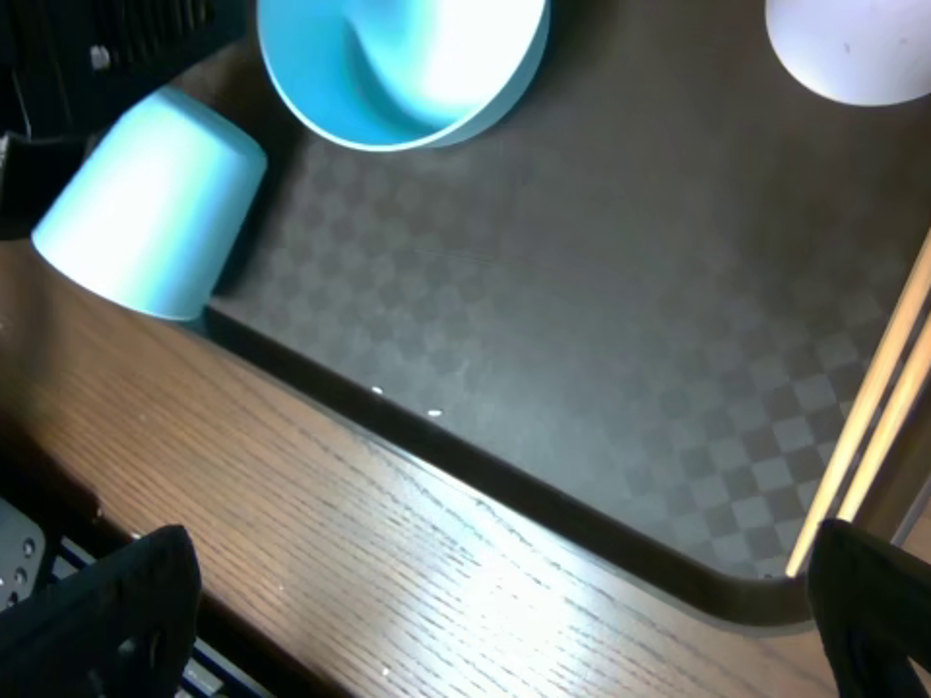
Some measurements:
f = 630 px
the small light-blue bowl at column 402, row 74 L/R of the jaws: left
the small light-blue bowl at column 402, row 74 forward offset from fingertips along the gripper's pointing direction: 23.0 centimetres
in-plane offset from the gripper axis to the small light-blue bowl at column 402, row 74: left 4.0 centimetres, up 6.5 centimetres
